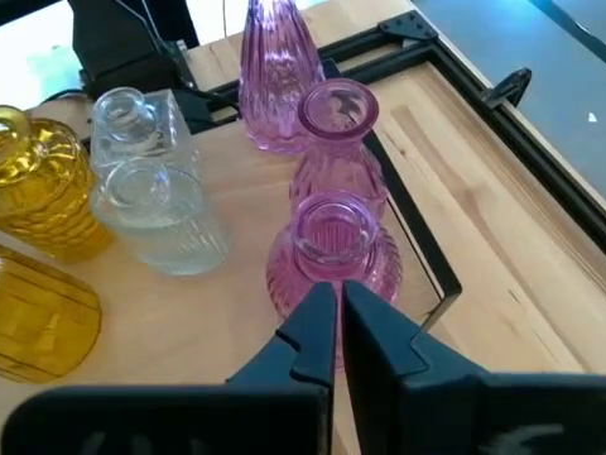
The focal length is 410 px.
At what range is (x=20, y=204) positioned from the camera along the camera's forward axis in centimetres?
22.4

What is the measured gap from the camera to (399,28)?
555 millimetres

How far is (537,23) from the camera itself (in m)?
1.818

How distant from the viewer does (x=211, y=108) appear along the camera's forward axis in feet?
1.702

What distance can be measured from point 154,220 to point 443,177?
35.3 centimetres

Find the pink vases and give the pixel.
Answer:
[330,253]

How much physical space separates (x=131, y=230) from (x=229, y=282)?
0.076 m

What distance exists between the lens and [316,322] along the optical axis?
7.8cm

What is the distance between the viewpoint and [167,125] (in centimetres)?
24.1

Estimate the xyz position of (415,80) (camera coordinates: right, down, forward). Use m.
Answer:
(0.149, -0.194, 0.542)

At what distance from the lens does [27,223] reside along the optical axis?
23.0 centimetres

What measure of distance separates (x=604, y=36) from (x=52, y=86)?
211.2 cm

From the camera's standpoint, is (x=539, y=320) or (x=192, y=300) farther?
(x=539, y=320)

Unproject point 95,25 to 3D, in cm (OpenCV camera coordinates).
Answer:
(-18.8, -18.3, 36.5)

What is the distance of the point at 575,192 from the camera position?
0.439 m

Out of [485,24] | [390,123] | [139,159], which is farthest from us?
[485,24]

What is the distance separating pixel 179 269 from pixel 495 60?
6.112ft

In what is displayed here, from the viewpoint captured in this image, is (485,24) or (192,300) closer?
(192,300)
